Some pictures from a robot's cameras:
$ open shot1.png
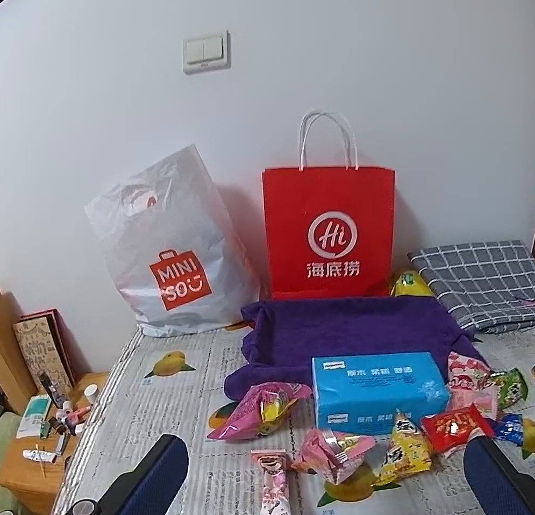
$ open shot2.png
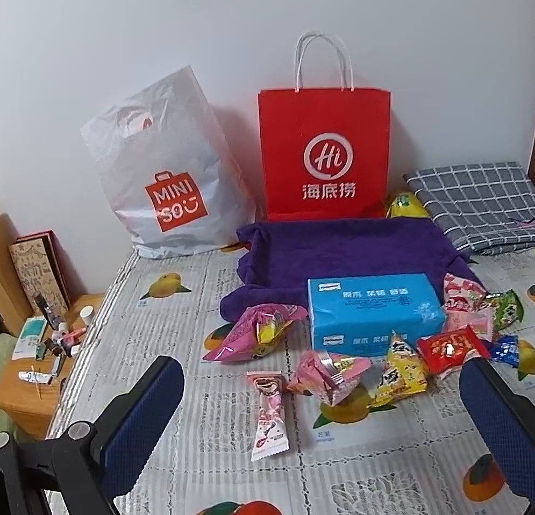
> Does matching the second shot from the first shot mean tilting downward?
yes
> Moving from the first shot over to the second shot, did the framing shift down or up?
down
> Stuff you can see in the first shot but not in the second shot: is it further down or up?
up
